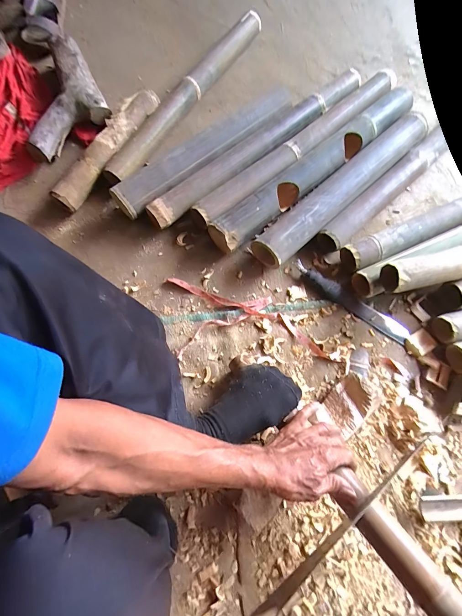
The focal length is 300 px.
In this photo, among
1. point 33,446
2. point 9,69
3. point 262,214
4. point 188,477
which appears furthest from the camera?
point 9,69

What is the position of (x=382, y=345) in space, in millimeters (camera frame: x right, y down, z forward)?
(300, 73, 593)

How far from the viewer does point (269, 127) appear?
2.169ft

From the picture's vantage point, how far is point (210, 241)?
647 millimetres

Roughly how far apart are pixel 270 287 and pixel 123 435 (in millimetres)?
421

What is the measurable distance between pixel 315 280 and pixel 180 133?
46.2 centimetres

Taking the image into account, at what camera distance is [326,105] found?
0.691m

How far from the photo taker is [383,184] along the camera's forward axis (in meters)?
0.640

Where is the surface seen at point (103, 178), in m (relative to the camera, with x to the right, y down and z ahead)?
(-0.278, -0.282, 0.656)

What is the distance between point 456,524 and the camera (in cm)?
49.7

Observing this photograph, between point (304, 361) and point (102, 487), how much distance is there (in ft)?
1.328

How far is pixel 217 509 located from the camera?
50.3cm

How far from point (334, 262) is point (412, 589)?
524 mm

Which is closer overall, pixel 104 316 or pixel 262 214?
pixel 104 316

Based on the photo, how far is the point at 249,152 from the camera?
0.651 metres

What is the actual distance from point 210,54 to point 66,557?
2.831 ft

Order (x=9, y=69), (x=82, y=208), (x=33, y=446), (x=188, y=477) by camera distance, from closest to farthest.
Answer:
(x=33, y=446) → (x=188, y=477) → (x=82, y=208) → (x=9, y=69)

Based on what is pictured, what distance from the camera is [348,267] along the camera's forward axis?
2.017 feet

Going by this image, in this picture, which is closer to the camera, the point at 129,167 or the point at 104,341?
the point at 104,341

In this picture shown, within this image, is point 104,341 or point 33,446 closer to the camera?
point 33,446

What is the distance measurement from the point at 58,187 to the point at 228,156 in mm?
362

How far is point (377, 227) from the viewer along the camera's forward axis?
0.668m

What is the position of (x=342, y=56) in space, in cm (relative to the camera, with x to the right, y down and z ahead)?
(29.2, -65.9, 78.7)
